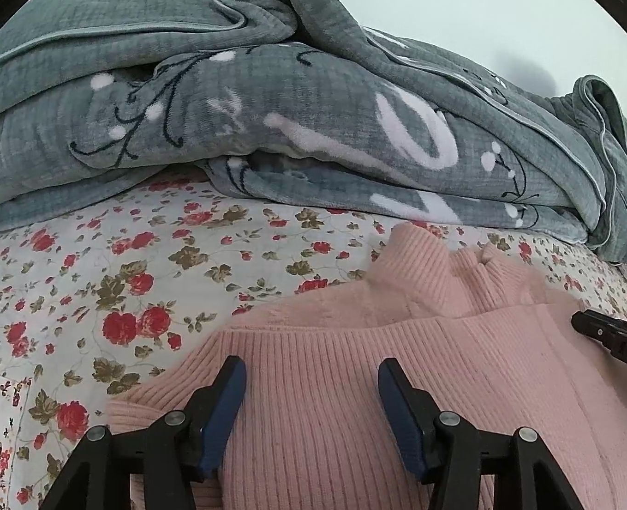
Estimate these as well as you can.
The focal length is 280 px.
Operator: hey which is further back, the spot at pixel (146, 200) or the spot at pixel (182, 354)
1) the spot at pixel (182, 354)
2) the spot at pixel (146, 200)
Robot: 2) the spot at pixel (146, 200)
Operator: From where the camera is, is the spot at pixel (69, 306) the more distant one compared to the spot at pixel (426, 156)?
1) Yes
2) No
Robot: 2) No
Operator: What distance is there between the spot at pixel (463, 349) and the spot at pixel (146, 200)?
1) 122.1 cm
2) 27.2 cm
3) 44.9 cm
4) 74.0 cm
Robot: 2) 27.2 cm
Operator: How far is the spot at pixel (460, 180) from where the picture was taken?
1) 24.6 cm
2) 79.3 cm
3) 44.1 cm
4) 13.7 cm
Robot: 1) 24.6 cm
Operator: Estimate depth: the spot at pixel (463, 349).
1) 8.9 cm
2) 12.7 cm
Robot: 2) 12.7 cm
